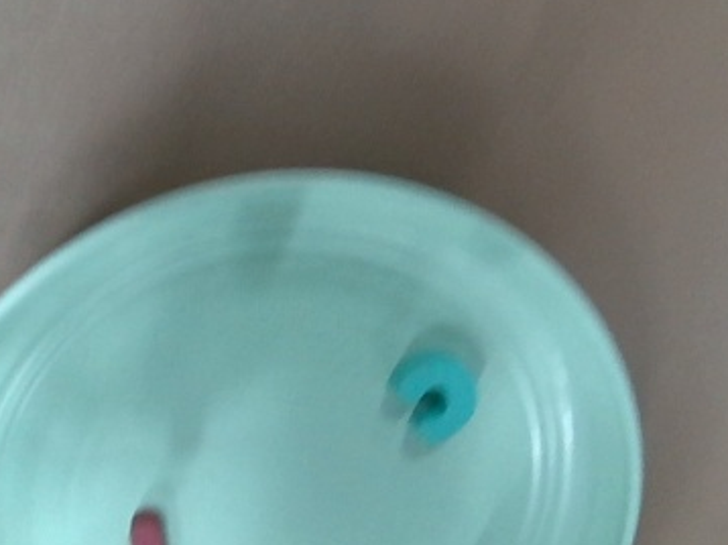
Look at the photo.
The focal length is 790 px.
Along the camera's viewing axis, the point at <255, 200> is 18 cm out.
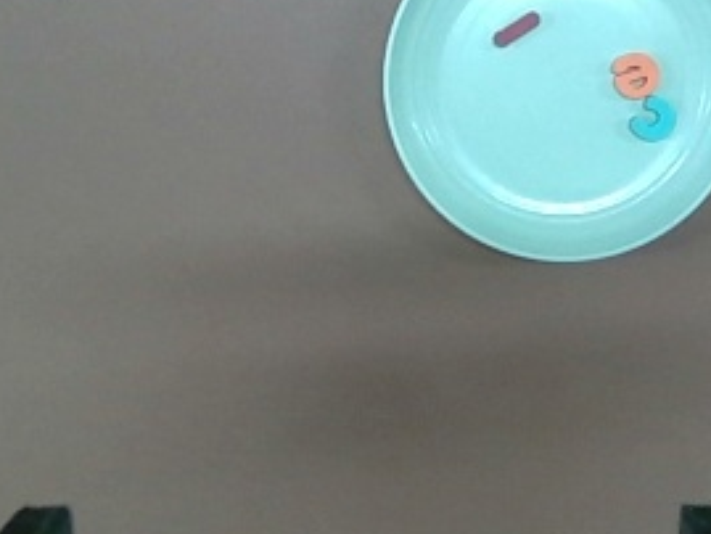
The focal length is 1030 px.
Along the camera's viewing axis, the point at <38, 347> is 63 cm out.
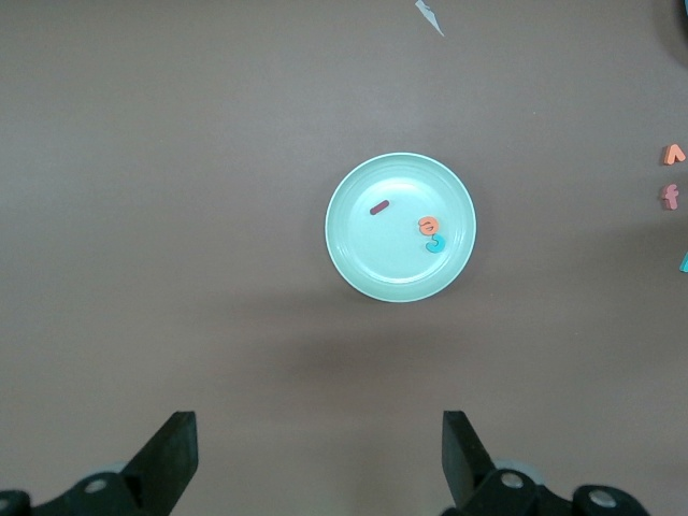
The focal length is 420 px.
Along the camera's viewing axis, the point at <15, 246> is 59 cm out.
